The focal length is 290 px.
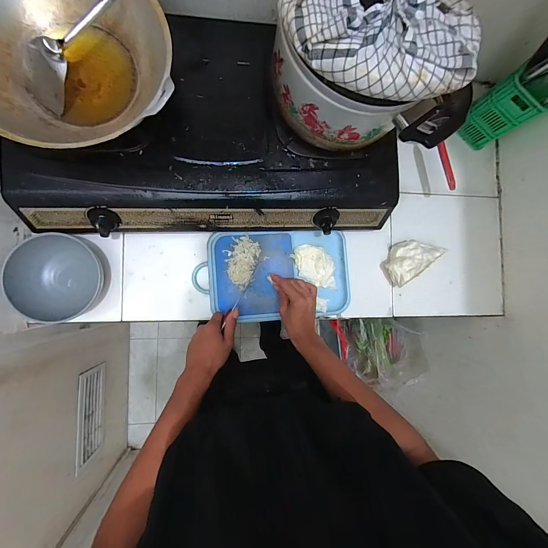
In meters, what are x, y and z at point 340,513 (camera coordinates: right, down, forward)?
(0.080, 0.287, 0.343)

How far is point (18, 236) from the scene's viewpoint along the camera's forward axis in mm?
548

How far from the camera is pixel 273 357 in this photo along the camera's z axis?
140.1 centimetres

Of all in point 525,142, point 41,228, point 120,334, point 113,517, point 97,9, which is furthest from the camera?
point 120,334

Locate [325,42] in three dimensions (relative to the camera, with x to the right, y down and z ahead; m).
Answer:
(0.055, -0.248, 0.306)

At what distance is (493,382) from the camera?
2.607ft

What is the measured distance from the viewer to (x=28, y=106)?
443 mm

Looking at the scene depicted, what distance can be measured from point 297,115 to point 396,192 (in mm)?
256

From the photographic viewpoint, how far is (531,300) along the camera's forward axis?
69.7cm

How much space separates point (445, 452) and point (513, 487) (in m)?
0.204

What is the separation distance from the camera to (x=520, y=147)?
0.684m

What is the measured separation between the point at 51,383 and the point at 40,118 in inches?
27.10

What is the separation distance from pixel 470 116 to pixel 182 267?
0.773 meters

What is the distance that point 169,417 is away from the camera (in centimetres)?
42.6

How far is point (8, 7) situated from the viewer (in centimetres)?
42.0

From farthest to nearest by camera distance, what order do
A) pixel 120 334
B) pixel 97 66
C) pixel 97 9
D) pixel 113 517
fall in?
pixel 120 334 → pixel 97 66 → pixel 97 9 → pixel 113 517

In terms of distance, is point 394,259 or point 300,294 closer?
point 300,294

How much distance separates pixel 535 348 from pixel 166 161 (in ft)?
2.961

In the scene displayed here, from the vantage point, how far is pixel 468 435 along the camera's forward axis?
87.4 cm

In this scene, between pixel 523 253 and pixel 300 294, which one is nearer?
pixel 300 294

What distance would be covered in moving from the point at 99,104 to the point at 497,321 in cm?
100.0

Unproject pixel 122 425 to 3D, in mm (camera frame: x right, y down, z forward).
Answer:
(-658, 658, 1240)

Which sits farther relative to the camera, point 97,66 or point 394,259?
point 394,259
